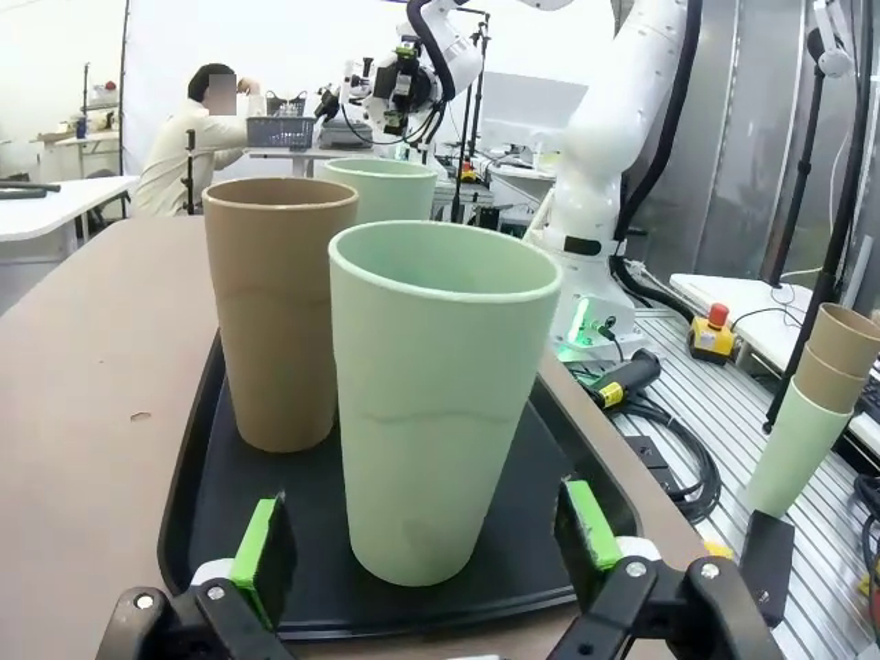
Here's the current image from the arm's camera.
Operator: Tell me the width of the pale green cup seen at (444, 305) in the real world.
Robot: Best guess: 7.0 cm.
